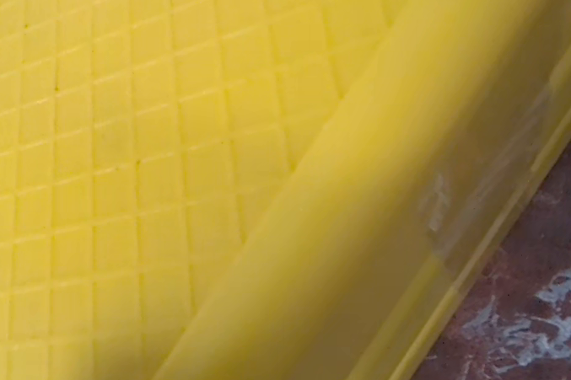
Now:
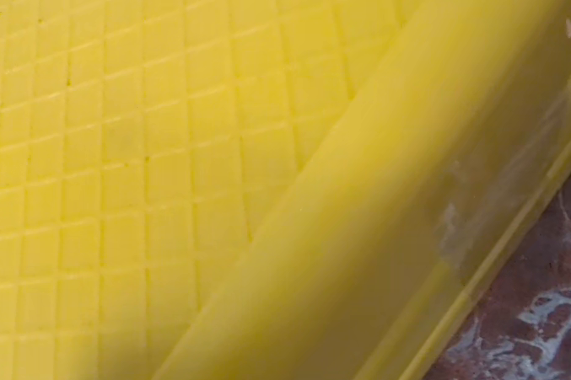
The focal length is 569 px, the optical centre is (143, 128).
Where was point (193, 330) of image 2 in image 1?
moved
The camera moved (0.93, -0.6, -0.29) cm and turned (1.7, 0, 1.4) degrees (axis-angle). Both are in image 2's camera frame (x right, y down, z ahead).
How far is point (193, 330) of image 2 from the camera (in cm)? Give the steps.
Same point in image 1: it moved, so can't triangulate
Depth ≈ 8.4 cm
